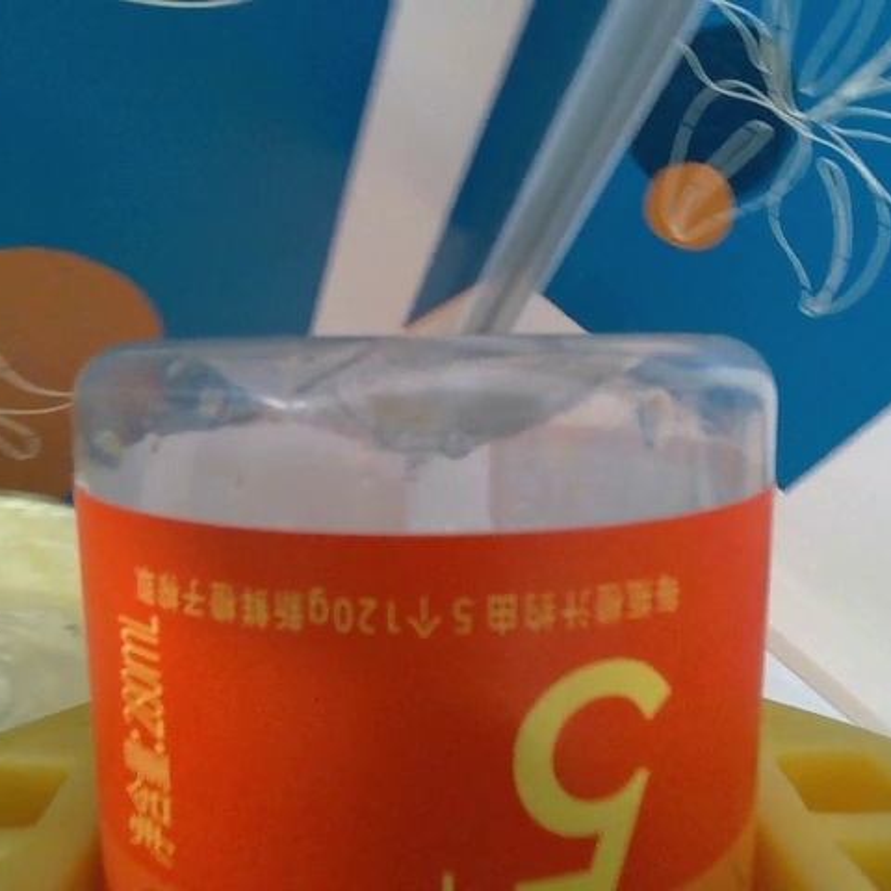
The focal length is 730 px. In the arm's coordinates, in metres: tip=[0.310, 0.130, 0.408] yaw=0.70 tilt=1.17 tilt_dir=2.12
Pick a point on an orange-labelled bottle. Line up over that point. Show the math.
Orange-labelled bottle: at (426, 669)
Where the gripper would land: (429, 716)
Error right in the image ≈ -0.016 m
Error up in the image ≈ -0.013 m, ignoring height (the point only appears above the landing spot because of the viewpoint)
Image right, in the arm's axes = (cos(yaw), sin(yaw)) = (cos(0.70), sin(0.70)) = (0.765, 0.644)
Image up, in the arm's axes = (-sin(yaw), cos(yaw)) = (-0.644, 0.765)
Move = error right × image right + error up × image up = -0.016 × (0.765, 0.644) + (-0.013) × (-0.644, 0.765) = (-0.004, -0.020) m
Goal = tip + move = (0.310, 0.130) + (-0.004, -0.020) = (0.306, 0.110) m
Distance to move = √((-0.004)² + (-0.020)²) = 0.02040 m
Lined up to begin with (within 0.02 m)? 0.02040 ≥ 0.02, so no
